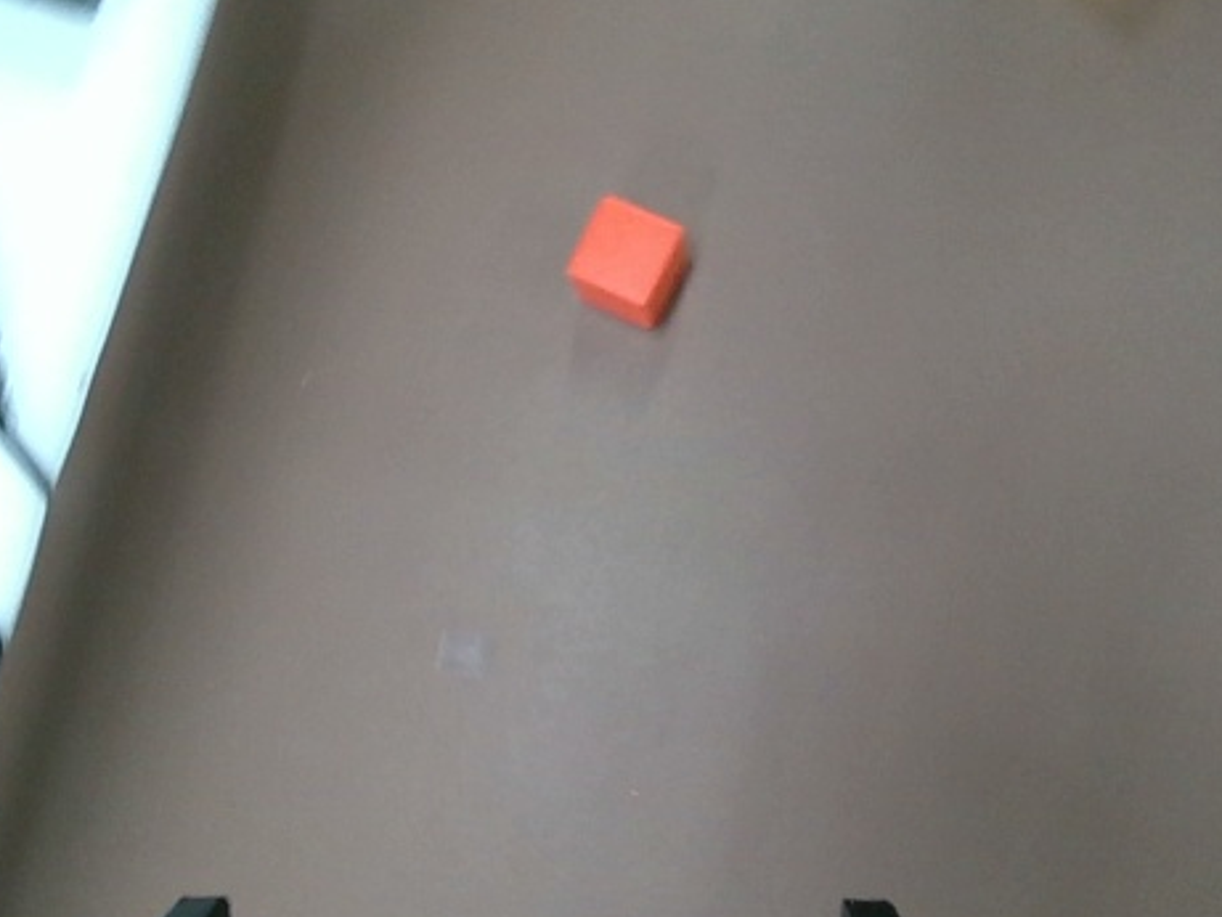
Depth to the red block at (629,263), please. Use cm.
Approximately 58.2 centimeters
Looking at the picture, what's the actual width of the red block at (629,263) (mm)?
Approximately 61 millimeters
